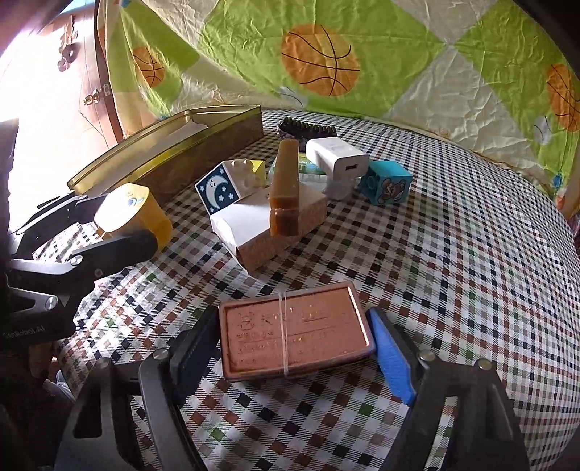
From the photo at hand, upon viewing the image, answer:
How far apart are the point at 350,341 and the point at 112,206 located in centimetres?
15.8

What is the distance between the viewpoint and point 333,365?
90mm

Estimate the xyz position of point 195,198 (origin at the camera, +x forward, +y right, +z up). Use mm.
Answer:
(207, -99, 51)

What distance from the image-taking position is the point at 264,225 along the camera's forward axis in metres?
0.138

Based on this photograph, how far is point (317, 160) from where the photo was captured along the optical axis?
18.1cm

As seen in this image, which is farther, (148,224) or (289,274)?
(289,274)

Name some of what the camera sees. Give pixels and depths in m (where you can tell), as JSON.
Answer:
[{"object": "moon block", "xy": [219, 188], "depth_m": 0.155}, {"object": "rubber band", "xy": [284, 334]}, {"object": "teal block", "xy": [386, 183], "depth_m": 0.175}, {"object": "brown comb", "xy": [285, 188], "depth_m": 0.121}, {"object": "white box", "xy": [264, 225]}, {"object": "white charger", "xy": [337, 159], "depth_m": 0.158}]

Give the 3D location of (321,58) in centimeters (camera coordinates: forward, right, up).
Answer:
(30.0, 5.3, 35.7)

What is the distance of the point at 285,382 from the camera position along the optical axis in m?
0.097

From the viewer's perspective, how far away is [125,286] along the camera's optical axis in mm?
135

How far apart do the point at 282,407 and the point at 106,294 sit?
0.508 feet

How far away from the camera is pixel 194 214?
0.188 metres

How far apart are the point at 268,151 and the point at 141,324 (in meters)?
0.249

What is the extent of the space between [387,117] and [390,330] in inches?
16.36

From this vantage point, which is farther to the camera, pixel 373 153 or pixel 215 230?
pixel 373 153

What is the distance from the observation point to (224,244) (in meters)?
0.158

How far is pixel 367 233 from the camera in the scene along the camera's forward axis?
16.7 cm

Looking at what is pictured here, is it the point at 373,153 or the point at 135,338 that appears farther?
the point at 373,153
